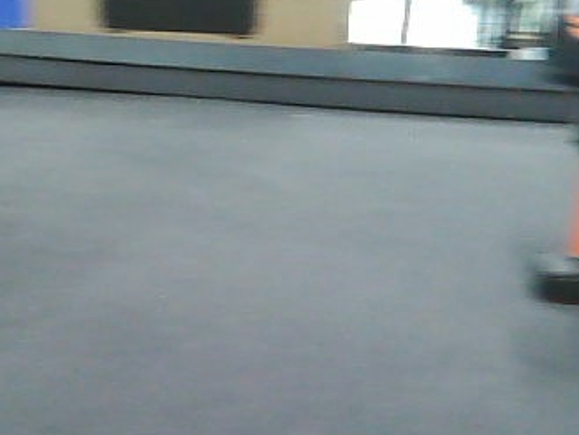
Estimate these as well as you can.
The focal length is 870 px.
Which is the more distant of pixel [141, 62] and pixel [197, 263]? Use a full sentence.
Comparing how far pixel [141, 62] and pixel [197, 263] are from the camera, the farther is pixel [141, 62].
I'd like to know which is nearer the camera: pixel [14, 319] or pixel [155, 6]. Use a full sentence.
In the comparison between pixel [14, 319] and pixel [155, 6], the closer to the camera is pixel [14, 319].
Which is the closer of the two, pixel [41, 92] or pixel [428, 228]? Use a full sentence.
Comparing pixel [41, 92] and pixel [428, 228], the smaller distance from the camera belongs to pixel [428, 228].
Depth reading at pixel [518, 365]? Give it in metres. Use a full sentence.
Pixel [518, 365] is at a depth of 0.504m.
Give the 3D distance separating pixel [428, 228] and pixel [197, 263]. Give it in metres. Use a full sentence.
A string stretched from pixel [428, 228] to pixel [197, 263] would measure 0.211m.
